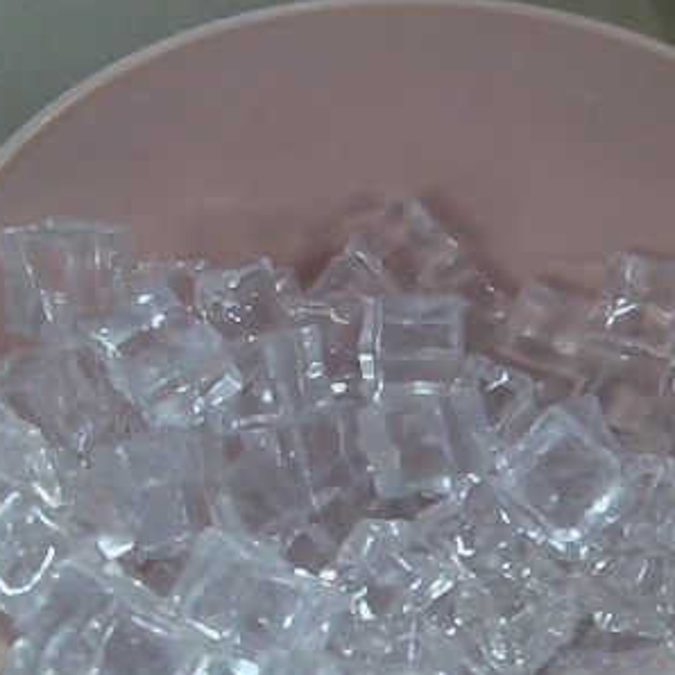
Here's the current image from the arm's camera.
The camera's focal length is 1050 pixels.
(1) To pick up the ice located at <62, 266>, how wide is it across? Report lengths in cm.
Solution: 2.5
